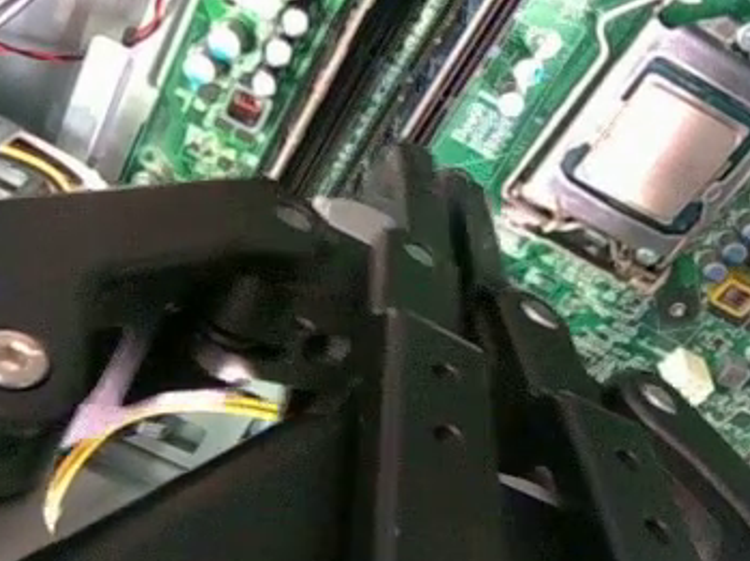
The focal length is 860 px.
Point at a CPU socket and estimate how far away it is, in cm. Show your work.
Position in the image: (660, 136)
Endpoints: (563, 247), (740, 47)
Apparent size = √((740 - 563)² + (247 - 47)²) = 267 px
Actual size ≈ 6.7 cm
Depth = focal length · actual size / apparent size = 860 · 6.7 / 267 = 21.6 cm
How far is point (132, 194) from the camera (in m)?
0.105
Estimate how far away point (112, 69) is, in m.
0.226
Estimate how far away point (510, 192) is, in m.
0.226
